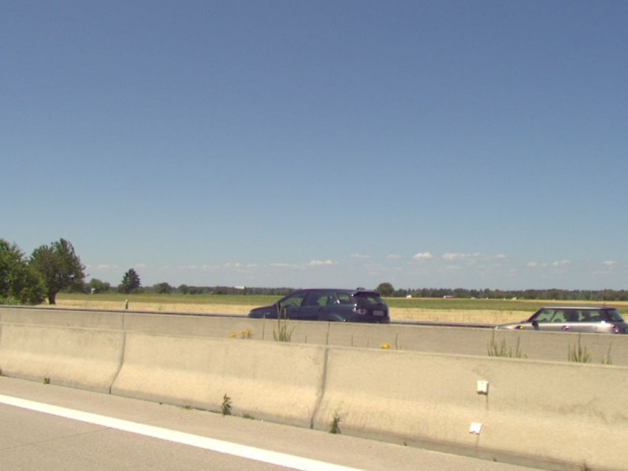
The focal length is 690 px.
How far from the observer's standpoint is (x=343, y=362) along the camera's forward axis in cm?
702

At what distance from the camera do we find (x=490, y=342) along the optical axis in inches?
332

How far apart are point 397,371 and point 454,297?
1080 centimetres

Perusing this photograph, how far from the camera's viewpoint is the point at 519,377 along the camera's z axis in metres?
5.90

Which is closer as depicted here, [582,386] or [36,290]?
[582,386]

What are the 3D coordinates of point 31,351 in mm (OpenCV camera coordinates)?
(-4471, 1773, 10676)

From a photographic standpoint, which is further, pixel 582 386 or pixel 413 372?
pixel 413 372

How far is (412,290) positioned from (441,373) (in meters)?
11.2

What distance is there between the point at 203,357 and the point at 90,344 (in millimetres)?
2369

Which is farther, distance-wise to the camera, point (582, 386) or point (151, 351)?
point (151, 351)

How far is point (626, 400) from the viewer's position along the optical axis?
5315mm

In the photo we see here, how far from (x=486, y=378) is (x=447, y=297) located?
10.8 meters

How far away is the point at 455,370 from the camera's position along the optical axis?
6208 millimetres

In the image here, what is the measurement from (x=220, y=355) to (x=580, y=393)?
13.5 feet

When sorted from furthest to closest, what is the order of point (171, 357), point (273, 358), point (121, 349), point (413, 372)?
point (121, 349)
point (171, 357)
point (273, 358)
point (413, 372)

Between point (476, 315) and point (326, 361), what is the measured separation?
1093 centimetres

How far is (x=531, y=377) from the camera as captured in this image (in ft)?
19.0

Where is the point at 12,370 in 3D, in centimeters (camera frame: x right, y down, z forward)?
(-481, 208, 1071)

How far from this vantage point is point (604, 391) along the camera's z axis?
5.51 meters

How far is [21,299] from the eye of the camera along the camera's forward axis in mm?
57324

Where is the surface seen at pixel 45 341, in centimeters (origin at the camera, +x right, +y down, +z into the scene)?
(-415, 160, 1048)

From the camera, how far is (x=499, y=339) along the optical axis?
838cm

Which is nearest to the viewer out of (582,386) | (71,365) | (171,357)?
(582,386)
